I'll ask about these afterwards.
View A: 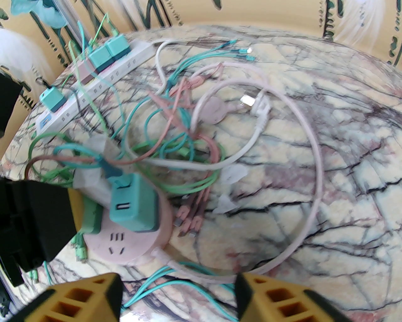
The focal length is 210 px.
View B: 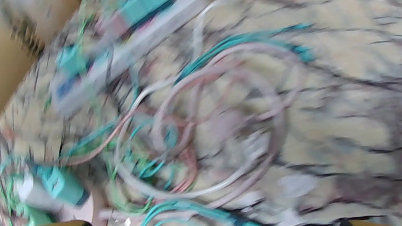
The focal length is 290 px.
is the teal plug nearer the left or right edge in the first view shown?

Left

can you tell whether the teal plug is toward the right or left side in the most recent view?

Left

